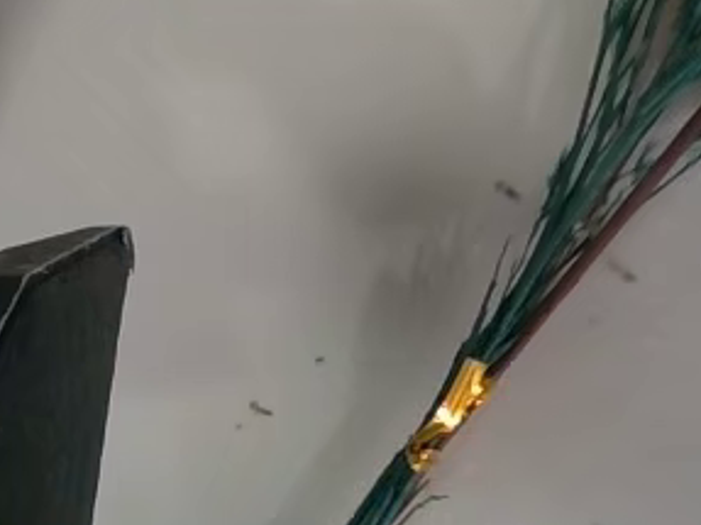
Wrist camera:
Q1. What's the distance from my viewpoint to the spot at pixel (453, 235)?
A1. 15.8 cm

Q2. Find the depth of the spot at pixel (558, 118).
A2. 15.9 cm

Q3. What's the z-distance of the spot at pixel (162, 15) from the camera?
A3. 16.2 cm

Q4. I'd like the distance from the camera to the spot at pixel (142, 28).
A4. 16.2 cm

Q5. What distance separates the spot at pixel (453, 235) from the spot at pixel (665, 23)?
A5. 4.9 cm

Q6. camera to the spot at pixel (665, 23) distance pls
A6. 15.5 cm

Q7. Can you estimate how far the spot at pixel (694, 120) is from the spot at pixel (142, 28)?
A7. 9.2 cm

